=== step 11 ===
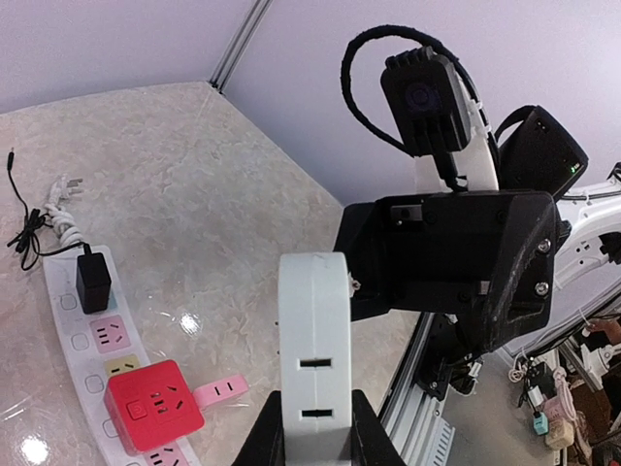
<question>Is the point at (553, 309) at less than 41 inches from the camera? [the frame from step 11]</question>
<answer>yes</answer>
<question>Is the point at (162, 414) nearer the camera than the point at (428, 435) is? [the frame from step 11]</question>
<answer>yes</answer>
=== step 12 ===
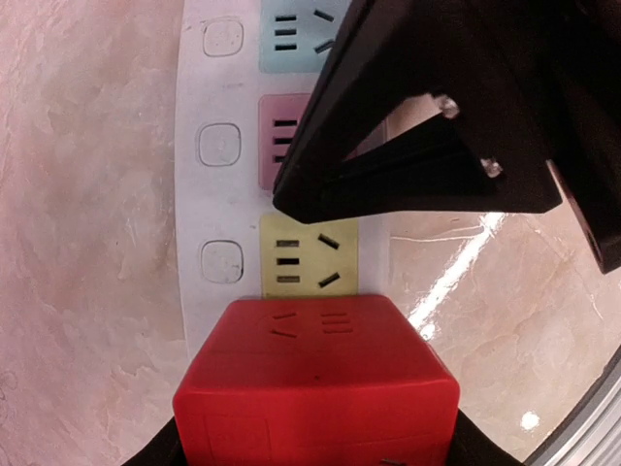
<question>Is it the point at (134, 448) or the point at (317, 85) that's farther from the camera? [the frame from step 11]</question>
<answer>The point at (317, 85), it's more distant.</answer>
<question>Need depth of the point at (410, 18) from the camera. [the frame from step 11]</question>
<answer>I'd estimate 22.2 inches.</answer>
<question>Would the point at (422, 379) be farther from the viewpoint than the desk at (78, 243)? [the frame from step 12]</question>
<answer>no</answer>
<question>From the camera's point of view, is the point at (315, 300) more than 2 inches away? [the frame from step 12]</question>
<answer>yes</answer>
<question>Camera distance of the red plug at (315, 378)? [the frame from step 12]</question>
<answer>The camera is 2.5 inches from the red plug at (315, 378).</answer>
